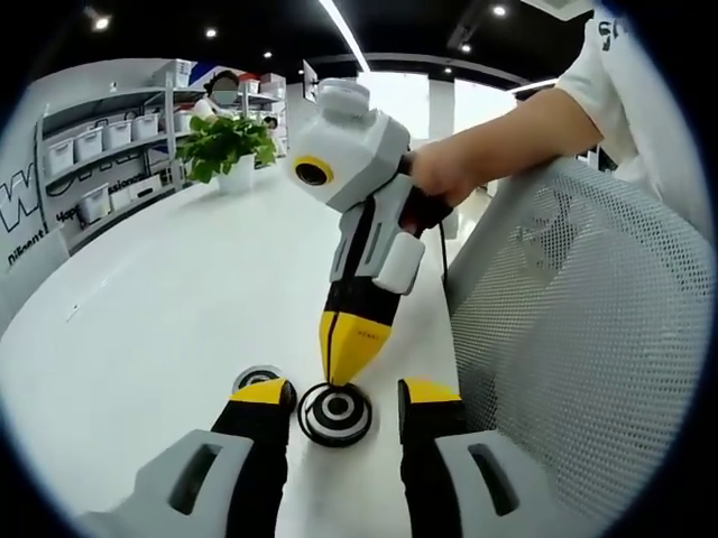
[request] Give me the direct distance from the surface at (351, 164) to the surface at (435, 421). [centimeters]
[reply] Around 13.7 centimeters.
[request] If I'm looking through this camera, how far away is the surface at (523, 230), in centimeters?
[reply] Around 18.2 centimeters.
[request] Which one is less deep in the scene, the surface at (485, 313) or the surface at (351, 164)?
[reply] The surface at (351, 164).
